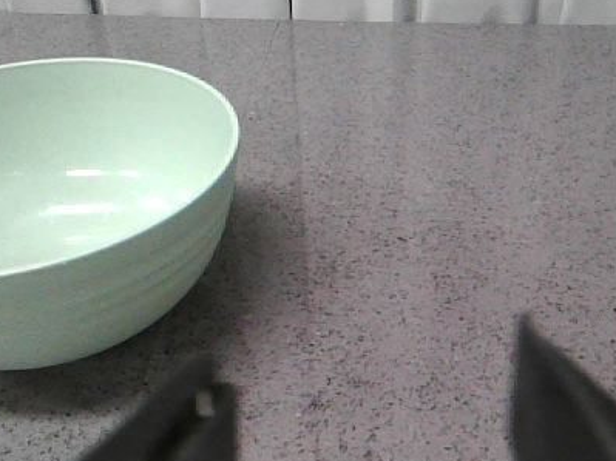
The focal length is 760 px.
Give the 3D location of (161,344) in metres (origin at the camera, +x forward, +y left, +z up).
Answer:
(0.392, 0.073, -0.057)

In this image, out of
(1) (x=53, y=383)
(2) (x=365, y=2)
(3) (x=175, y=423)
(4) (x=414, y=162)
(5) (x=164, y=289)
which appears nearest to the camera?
(3) (x=175, y=423)

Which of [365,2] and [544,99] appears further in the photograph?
[365,2]

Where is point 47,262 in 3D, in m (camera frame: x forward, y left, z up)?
(0.290, 0.096, -0.012)

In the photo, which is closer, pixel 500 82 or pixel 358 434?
pixel 358 434

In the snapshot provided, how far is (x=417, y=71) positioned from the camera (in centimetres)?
65.1

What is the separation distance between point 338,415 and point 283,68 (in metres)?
0.386

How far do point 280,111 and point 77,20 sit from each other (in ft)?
0.946

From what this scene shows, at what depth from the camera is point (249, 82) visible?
64.0 cm

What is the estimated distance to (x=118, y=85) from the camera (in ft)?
1.452

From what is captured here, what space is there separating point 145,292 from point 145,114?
14.9 centimetres

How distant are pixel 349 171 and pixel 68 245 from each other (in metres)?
0.188

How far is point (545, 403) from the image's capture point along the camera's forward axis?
0.096 m

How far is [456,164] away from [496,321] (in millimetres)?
159

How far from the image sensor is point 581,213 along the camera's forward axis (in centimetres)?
47.1

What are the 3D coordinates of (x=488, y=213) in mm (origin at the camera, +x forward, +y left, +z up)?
(474, -114, 11)

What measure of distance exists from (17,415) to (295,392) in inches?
4.93

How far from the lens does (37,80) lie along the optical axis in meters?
0.442

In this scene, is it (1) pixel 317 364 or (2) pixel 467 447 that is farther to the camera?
(1) pixel 317 364

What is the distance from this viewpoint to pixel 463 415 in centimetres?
34.7

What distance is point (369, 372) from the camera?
37.1cm

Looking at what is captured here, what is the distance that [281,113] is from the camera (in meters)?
0.594

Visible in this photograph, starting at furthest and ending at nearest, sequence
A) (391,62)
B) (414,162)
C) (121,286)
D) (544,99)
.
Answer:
(391,62) > (544,99) > (414,162) > (121,286)
